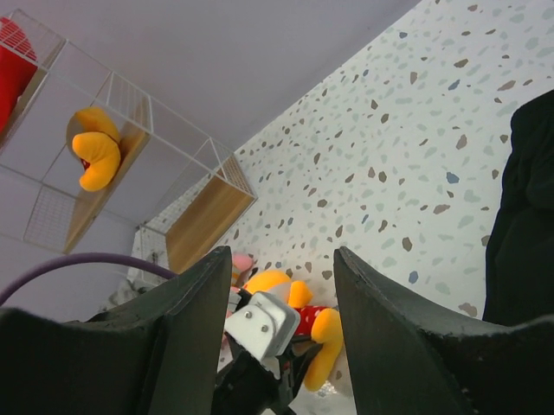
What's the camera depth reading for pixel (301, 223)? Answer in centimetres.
59.1

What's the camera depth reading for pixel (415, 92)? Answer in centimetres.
53.6

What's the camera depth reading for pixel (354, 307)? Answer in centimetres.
10.7

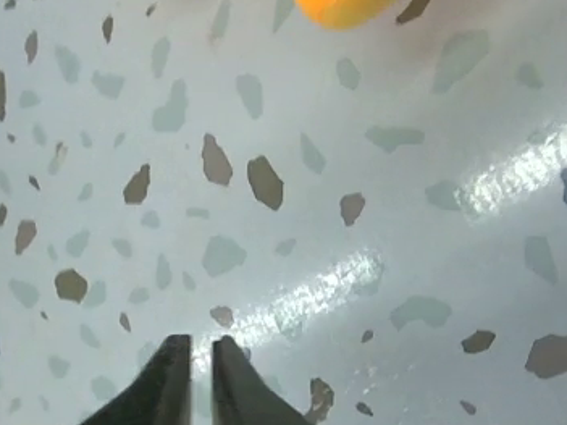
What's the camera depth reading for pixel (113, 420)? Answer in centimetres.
8.8

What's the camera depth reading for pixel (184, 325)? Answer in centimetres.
25.2

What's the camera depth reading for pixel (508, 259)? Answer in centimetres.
19.5

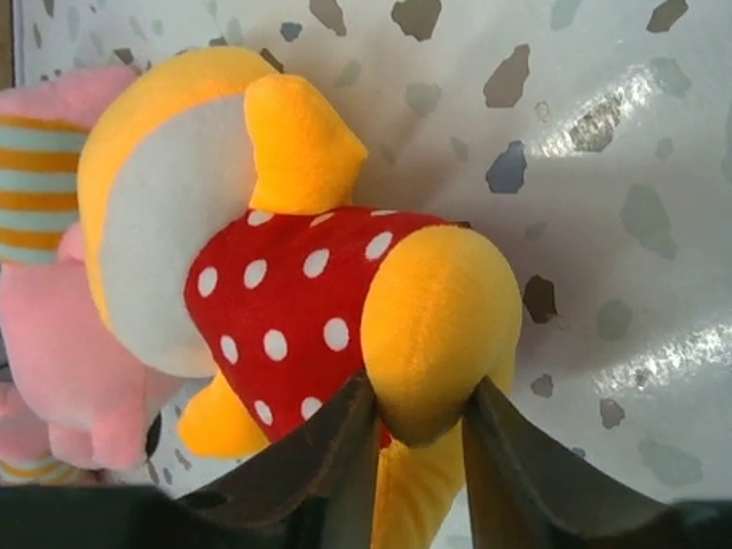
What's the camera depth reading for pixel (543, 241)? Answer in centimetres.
19.1

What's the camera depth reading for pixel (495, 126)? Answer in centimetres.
19.1

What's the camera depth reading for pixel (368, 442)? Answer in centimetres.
11.9

